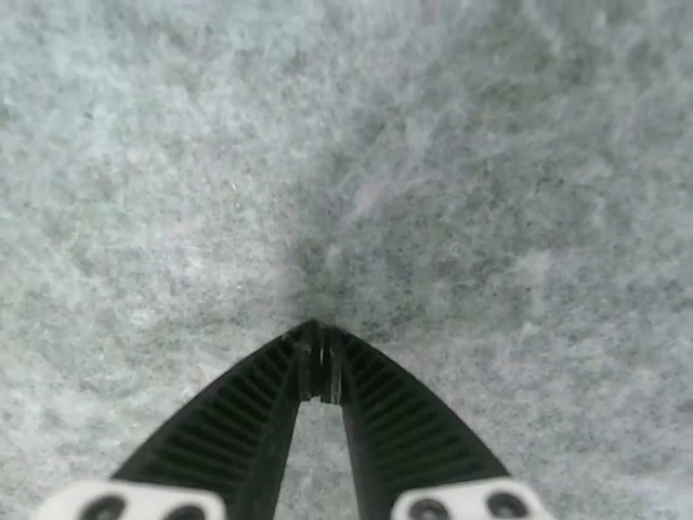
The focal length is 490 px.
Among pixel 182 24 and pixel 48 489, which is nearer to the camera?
pixel 182 24

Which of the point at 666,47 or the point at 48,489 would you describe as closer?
the point at 666,47

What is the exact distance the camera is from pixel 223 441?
85mm

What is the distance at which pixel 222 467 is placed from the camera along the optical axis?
8.0cm

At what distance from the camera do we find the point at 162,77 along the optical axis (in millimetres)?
101

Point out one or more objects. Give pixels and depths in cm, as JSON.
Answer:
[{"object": "bare grey carpet", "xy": [347, 152], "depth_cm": 10.4}]

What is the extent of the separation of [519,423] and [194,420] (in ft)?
0.265

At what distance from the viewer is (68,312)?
0.120m

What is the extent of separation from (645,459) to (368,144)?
0.108m

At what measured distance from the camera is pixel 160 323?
119mm

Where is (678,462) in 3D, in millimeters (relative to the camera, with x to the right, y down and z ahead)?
(88, 54, 127)

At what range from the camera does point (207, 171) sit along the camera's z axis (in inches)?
4.21

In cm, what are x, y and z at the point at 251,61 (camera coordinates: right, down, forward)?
(-1.8, -3.9, 9.9)

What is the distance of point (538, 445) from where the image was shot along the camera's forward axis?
0.127m

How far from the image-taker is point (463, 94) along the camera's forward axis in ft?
0.323

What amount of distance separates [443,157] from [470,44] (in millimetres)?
22

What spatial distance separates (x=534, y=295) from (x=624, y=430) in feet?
0.151

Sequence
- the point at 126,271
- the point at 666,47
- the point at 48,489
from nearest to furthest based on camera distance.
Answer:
the point at 666,47 < the point at 126,271 < the point at 48,489
